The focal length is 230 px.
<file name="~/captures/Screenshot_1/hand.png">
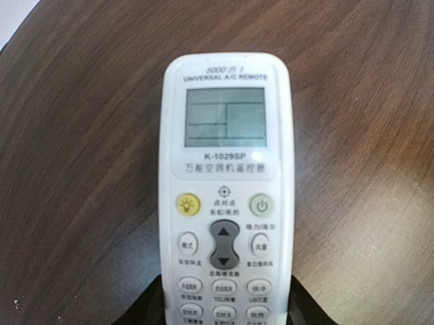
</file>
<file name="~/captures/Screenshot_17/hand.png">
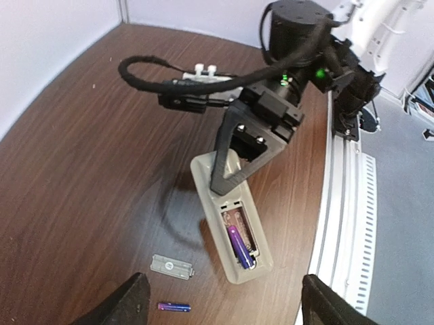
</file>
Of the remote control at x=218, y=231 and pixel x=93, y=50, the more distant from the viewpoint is pixel x=93, y=50.
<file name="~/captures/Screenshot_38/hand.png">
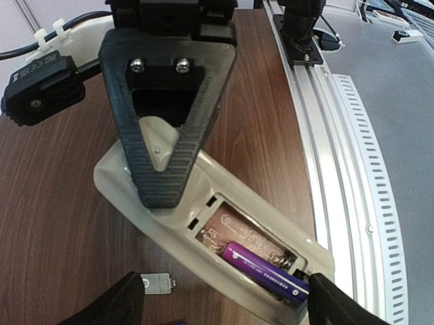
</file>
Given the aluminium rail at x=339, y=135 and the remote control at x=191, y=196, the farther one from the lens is the aluminium rail.
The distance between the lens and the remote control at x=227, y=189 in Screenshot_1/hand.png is 7.6cm.
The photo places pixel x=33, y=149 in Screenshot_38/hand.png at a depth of 33.1cm.
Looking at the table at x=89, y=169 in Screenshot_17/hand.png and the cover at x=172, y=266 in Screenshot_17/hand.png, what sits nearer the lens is the cover.
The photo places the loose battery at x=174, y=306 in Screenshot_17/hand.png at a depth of 26.4cm.
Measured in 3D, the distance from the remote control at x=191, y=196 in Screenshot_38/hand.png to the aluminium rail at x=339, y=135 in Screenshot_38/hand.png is 28.5cm.
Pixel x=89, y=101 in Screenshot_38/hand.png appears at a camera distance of 36.7cm.
